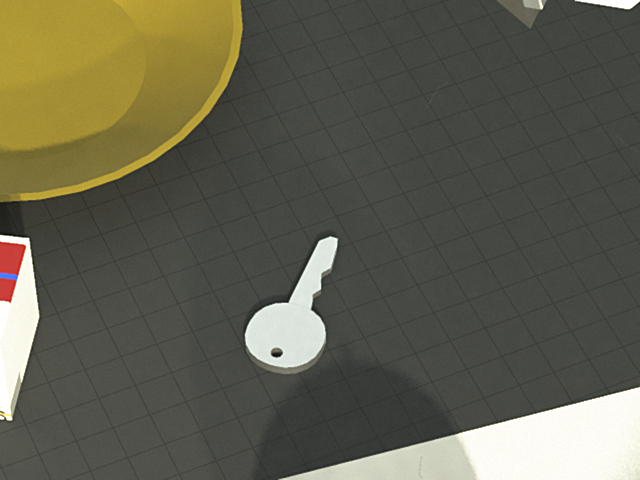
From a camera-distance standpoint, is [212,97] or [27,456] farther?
[212,97]

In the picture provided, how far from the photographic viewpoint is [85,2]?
38.99 inches

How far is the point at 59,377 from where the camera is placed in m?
0.895

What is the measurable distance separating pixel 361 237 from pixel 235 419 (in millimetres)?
83

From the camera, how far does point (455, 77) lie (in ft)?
3.194

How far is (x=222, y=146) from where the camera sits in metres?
0.954

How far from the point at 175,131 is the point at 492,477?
159 millimetres

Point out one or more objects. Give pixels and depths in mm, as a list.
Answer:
- key [293, 321]: 904 mm

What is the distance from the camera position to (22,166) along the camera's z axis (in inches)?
37.01

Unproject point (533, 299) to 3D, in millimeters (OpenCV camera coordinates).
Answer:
(69, 19, 914)

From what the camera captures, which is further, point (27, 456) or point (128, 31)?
point (128, 31)

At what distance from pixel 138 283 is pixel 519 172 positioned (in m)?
0.133

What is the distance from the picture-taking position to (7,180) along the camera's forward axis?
3.042 feet

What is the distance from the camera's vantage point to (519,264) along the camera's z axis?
92.3 cm

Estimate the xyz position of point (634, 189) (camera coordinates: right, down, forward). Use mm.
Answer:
(104, -17, 942)

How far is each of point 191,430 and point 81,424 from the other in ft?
0.112

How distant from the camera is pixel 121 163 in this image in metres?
0.923
